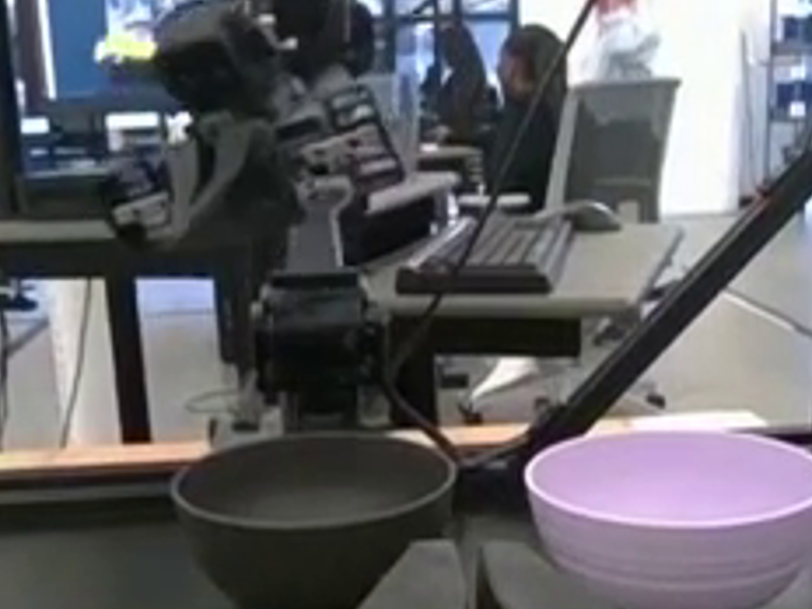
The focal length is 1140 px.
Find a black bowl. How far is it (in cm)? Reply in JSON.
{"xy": [351, 477], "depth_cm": 67.4}
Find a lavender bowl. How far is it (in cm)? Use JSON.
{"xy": [656, 533], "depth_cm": 51.4}
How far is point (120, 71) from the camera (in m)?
1.344
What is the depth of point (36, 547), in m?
0.725
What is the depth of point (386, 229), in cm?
147.9
